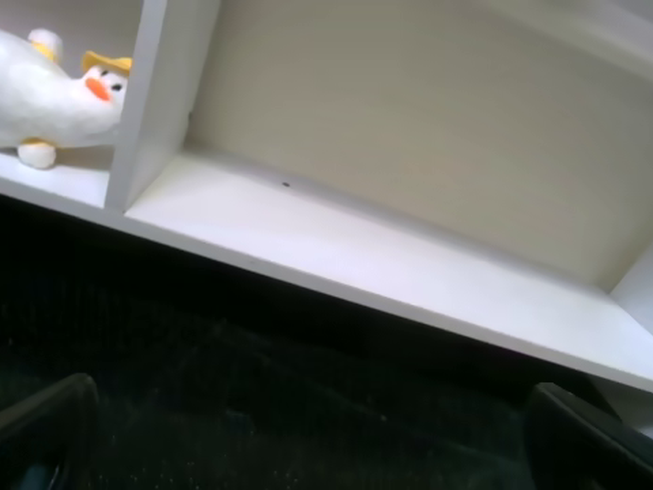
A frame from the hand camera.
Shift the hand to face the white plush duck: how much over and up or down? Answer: Left by 20.2 centimetres / up by 2.1 centimetres.
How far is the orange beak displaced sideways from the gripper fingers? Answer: Left by 15.8 centimetres.
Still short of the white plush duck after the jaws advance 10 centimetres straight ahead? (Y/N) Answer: Y.
